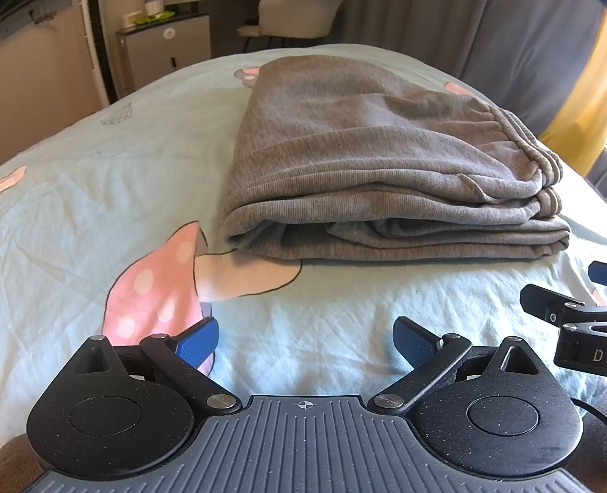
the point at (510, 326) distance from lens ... 7.1 inches
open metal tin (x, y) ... Not found
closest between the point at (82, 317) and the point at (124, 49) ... The point at (82, 317)
